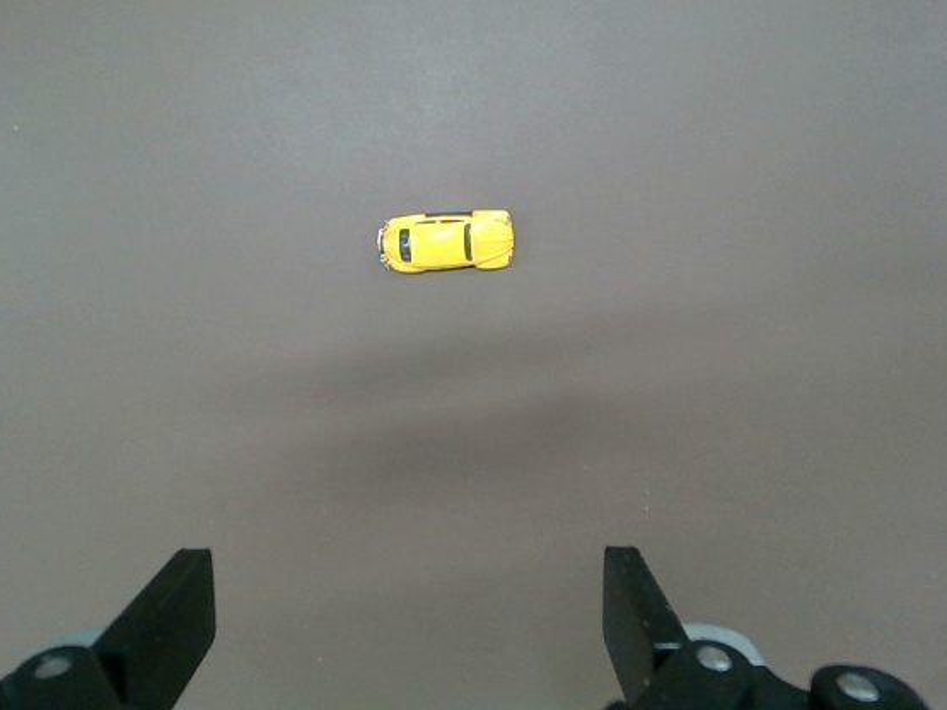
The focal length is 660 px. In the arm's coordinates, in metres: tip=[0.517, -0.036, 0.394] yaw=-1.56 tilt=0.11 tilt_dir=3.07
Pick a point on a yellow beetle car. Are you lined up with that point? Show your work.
Yellow beetle car: pixel (430, 241)
Where the gripper would land: (444, 286)
Error right in the picture: about -0.009 m
Error up in the picture: about 0.041 m
Picture right, in the arm's axes = (cos(yaw), sin(yaw)) = (cos(-1.56), sin(-1.56)) = (0.011, -1.000)
Picture up, in the arm's axes = (-sin(yaw), cos(yaw)) = (1.000, 0.011)
Move = error right * picture right + error up * picture up = -0.009 * (0.011, -1.000) + 0.041 * (1.000, 0.011) = (0.041, 0.009) m
Target = tip + move = (0.517, -0.036) + (0.041, 0.009) = (0.558, -0.027) m
Distance to move = sqrt(0.041^2 + 0.009^2) = 0.042 m
Lined up (within 0.02 m)? 0.042 >= 0.02, so no
